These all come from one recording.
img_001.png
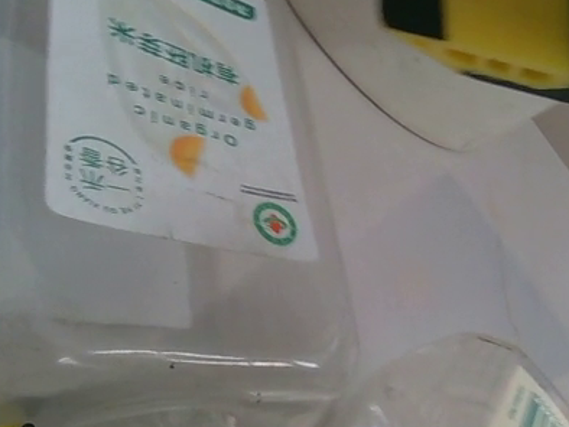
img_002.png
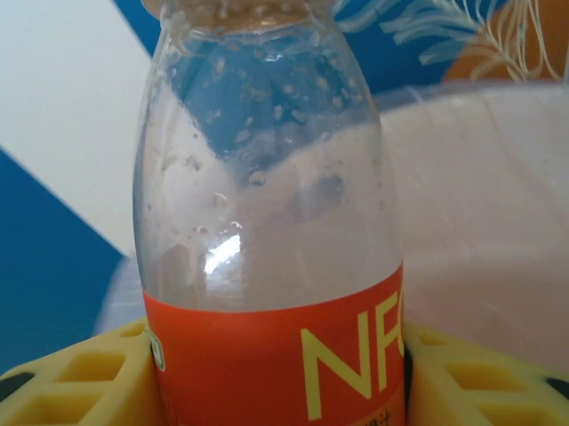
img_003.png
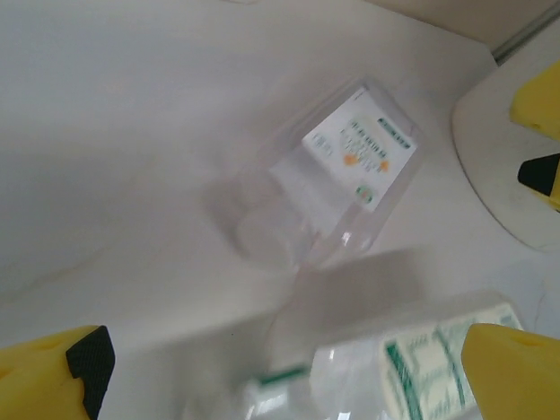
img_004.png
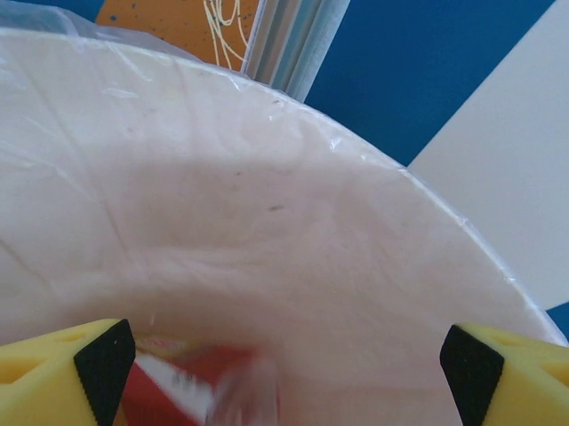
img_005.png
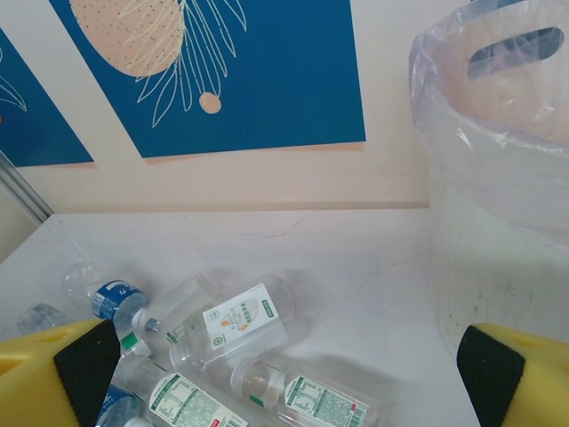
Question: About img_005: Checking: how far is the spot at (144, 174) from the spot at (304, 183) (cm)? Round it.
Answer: 32 cm.

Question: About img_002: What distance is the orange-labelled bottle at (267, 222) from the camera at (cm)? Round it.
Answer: 6 cm.

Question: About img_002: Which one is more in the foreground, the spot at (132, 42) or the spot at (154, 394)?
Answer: The spot at (154, 394).

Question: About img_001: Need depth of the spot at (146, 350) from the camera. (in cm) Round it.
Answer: 14 cm.

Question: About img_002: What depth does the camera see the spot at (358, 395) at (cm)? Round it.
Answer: 6 cm.

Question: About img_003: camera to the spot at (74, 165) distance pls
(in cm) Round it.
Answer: 18 cm.

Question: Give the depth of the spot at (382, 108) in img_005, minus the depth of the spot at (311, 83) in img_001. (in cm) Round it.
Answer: 19 cm.

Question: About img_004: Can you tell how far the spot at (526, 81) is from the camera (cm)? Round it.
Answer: 16 cm.

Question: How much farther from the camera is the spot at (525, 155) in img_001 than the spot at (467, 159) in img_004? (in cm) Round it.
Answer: 24 cm.

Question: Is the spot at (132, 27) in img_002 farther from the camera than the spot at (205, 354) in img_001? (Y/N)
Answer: Y.

